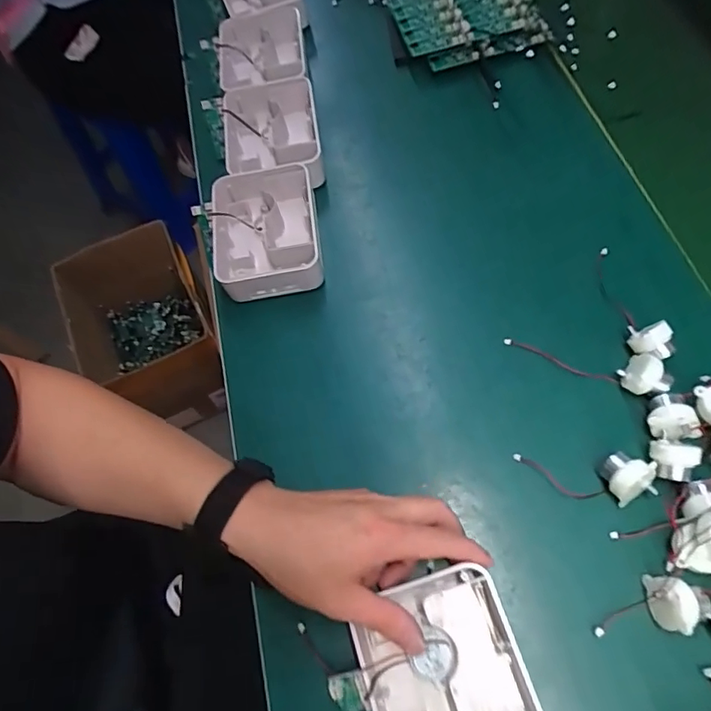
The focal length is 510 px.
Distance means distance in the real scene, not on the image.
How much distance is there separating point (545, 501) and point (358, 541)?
0.164 m

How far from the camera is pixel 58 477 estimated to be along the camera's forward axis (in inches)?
14.22

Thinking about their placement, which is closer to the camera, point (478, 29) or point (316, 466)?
point (316, 466)

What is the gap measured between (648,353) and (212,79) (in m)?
0.574

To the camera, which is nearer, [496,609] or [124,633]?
[496,609]

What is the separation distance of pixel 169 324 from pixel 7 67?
59.9 cm

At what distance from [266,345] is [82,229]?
1391 mm

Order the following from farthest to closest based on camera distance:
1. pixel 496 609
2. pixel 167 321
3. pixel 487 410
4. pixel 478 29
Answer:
pixel 167 321 → pixel 478 29 → pixel 487 410 → pixel 496 609

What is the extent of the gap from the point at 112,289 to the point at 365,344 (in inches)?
35.19

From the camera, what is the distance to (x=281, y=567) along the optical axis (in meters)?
0.317

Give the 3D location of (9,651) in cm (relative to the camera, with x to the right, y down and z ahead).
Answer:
(-27.6, 23.6, 41.0)

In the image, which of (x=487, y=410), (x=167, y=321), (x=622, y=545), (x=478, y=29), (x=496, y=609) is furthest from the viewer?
(x=167, y=321)

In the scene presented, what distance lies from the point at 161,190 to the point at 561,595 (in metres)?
1.246

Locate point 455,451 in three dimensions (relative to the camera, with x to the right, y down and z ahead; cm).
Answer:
(8.2, 7.9, 42.2)

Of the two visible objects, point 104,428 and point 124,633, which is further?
point 124,633

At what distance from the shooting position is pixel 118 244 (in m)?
1.061

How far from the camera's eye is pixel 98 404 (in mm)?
378

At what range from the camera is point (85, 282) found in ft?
3.710

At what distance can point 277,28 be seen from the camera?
609 millimetres

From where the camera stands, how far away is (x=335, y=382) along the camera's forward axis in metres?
0.468

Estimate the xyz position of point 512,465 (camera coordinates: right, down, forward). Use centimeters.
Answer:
(12.5, 8.8, 40.9)

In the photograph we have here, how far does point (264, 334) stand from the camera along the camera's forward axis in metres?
0.507

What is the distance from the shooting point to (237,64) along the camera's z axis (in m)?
0.628
